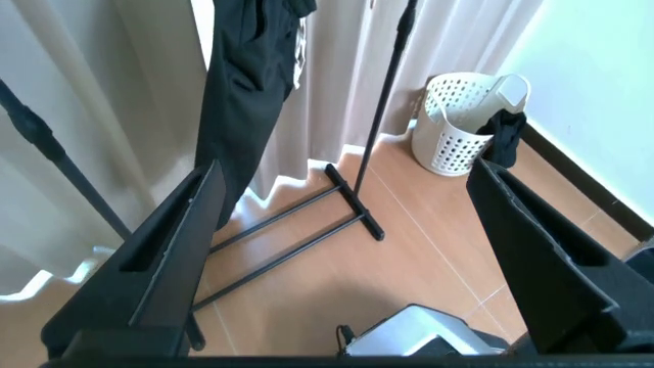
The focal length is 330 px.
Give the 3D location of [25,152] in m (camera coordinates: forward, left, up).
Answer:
(0.753, 0.682, 0.077)

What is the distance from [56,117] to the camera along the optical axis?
0.73 metres

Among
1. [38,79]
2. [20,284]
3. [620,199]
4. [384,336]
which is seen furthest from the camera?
[620,199]

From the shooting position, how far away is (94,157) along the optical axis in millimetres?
864

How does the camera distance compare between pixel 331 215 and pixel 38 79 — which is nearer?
pixel 38 79

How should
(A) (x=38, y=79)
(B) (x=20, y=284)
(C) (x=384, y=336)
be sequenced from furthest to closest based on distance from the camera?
(B) (x=20, y=284)
(C) (x=384, y=336)
(A) (x=38, y=79)

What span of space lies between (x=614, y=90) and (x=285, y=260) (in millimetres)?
1479

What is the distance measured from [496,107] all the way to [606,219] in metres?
0.69

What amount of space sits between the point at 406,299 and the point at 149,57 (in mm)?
1105

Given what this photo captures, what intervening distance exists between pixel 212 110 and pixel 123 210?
0.82m

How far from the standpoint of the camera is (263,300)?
3.898ft

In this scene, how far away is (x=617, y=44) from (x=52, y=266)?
7.161 feet

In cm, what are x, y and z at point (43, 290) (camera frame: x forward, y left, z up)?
(117.1, 99.5, -37.1)

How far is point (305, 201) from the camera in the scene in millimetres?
1424

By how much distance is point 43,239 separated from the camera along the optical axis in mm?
985

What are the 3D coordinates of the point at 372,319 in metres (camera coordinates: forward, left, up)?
(1.179, -0.171, -0.472)

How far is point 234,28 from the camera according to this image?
40.0 centimetres

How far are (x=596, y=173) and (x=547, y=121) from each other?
12.59 inches

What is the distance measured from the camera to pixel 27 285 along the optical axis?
1136mm

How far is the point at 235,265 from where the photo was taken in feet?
4.13

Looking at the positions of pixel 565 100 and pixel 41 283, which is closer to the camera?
pixel 41 283

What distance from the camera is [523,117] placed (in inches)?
52.85

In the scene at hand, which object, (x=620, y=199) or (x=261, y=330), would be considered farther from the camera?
(x=620, y=199)
